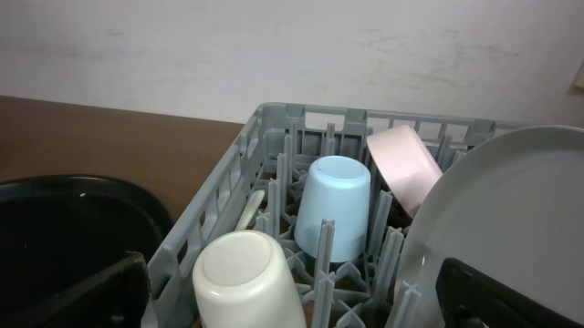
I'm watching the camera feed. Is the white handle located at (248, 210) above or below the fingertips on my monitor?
Above.
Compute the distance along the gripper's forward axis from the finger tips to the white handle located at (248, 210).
22.0 cm.
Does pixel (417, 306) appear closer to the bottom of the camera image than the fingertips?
Yes.
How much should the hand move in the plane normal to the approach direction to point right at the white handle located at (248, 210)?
Left by 4.9 cm; down by 12.2 cm.
